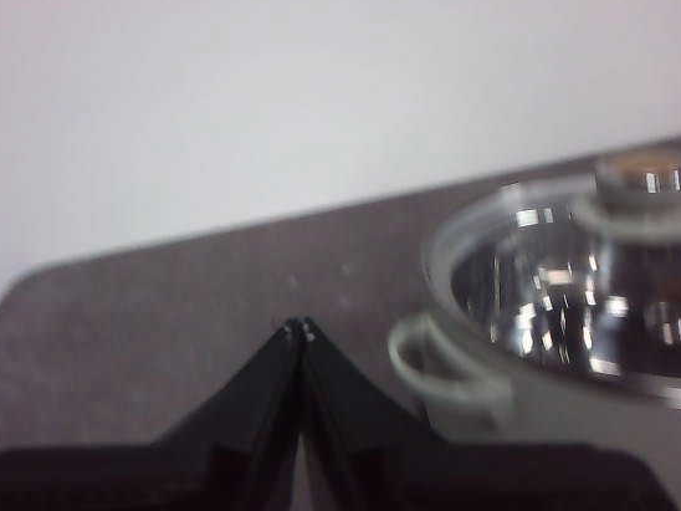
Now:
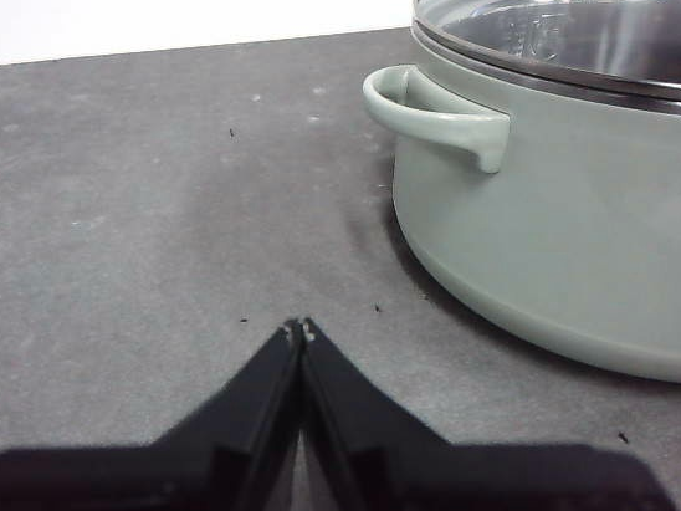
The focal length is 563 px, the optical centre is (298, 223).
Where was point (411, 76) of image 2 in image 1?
[429, 333]
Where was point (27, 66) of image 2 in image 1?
[87, 260]
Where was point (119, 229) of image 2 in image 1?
hidden
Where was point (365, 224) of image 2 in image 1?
hidden
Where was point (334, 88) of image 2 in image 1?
[362, 267]
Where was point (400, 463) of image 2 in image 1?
on the gripper
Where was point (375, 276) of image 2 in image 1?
hidden
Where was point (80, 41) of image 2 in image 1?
[132, 233]
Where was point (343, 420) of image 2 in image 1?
on the gripper
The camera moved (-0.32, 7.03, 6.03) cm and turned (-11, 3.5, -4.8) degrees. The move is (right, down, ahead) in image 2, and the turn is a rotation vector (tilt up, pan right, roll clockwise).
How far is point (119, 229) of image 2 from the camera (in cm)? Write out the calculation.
Match in image 1: hidden, so can't triangulate
Depth ≈ 38.8 cm
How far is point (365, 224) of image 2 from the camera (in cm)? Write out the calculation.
Match in image 1: hidden, so can't triangulate
Depth ≈ 37.8 cm
